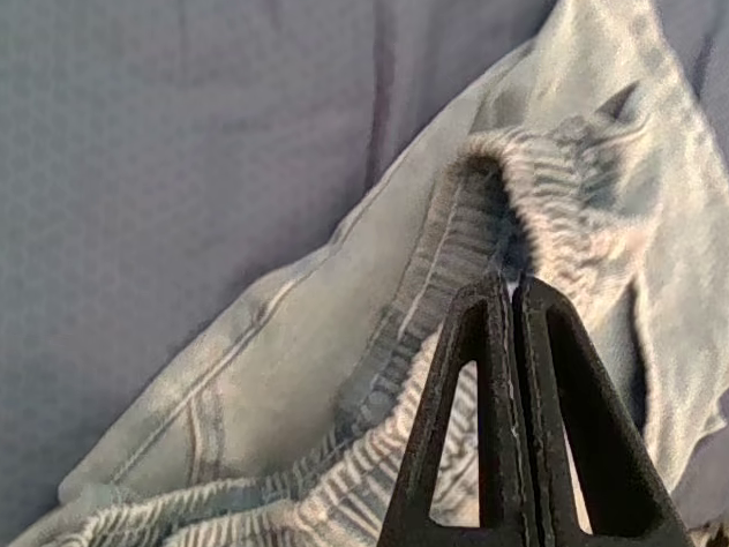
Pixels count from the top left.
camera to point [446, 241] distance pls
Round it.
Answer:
~0.33 metres
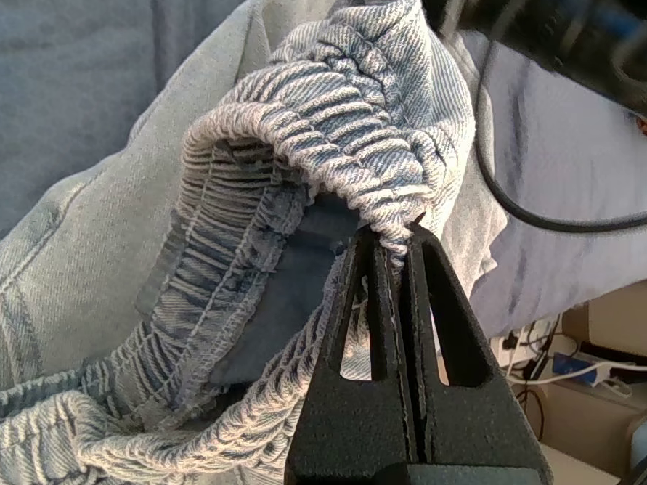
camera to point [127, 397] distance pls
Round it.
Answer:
~0.21 metres
